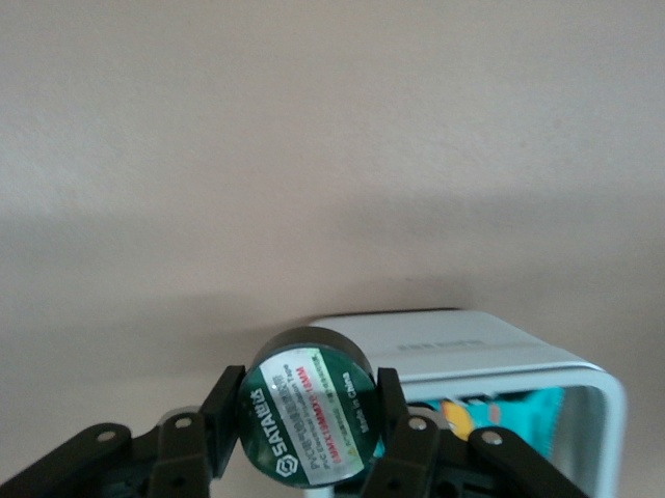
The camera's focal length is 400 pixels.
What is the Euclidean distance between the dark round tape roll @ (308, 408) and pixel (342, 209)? 167 mm
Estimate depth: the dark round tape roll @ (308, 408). 135 mm
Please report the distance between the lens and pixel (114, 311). 266 mm
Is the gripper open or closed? Partly open, around a round object
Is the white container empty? No, it has something with a teal wrapper inside.
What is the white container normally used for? It is normally used for holding or storing things.
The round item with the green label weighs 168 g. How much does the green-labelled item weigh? The green-labelled item weighs 168 g.
